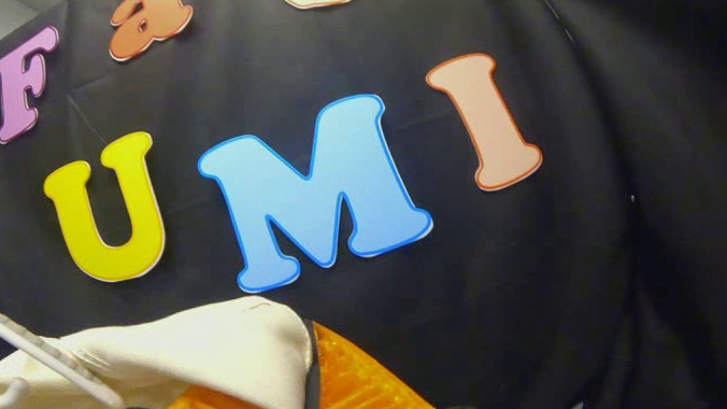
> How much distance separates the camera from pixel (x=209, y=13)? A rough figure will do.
Its depth is about 56 centimeters.
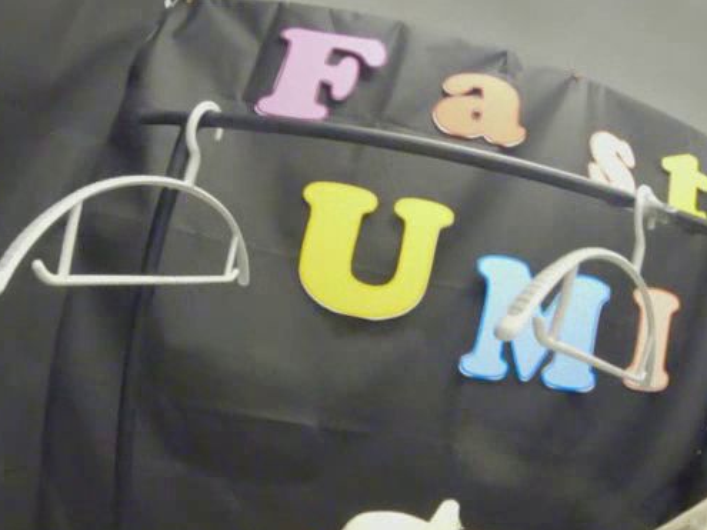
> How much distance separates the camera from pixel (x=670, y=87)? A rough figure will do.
Its depth is about 211 centimeters.
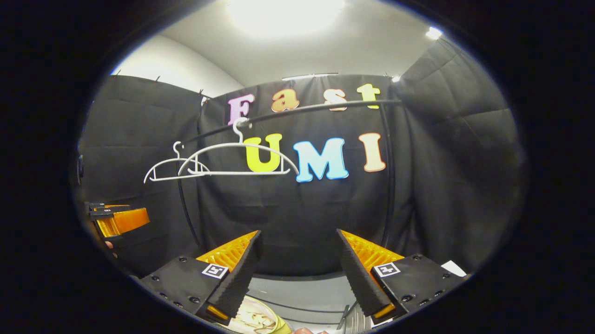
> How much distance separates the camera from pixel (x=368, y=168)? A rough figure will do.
Its depth is about 92 centimeters.
